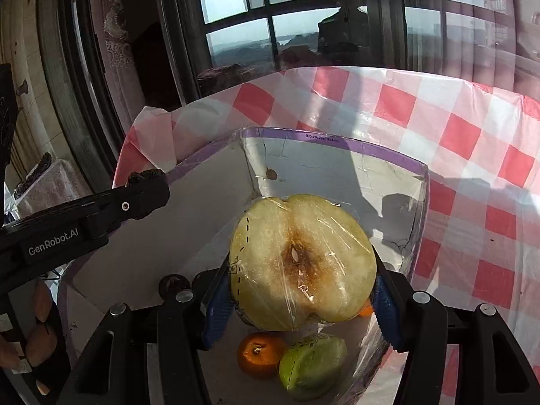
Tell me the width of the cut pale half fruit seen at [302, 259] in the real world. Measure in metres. 0.060 metres
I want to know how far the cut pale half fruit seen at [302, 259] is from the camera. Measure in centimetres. 9.4 centimetres
